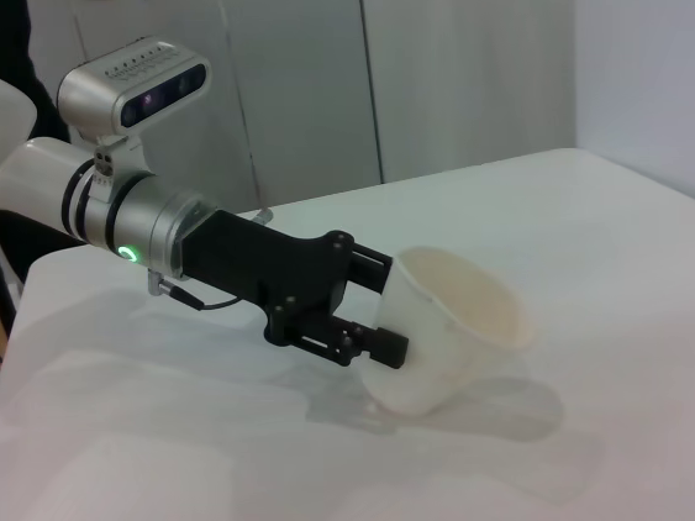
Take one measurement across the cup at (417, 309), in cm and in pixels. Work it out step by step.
True span ≈ 7.3 cm
Endpoints: (390, 269), (467, 382)
Span in the image = √((467 - 390)² + (382 - 269)²) = 137 px
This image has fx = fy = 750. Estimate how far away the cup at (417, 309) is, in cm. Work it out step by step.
Depth = focal length · true span / span in the image = 750 · 7.3 / 137 = 40.0 cm
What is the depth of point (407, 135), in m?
1.748
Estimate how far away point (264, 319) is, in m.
0.568
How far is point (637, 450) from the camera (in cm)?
39.5
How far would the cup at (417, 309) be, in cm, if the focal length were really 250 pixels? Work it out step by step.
Depth = focal length · true span / span in the image = 250 · 7.3 / 137 = 13.3 cm
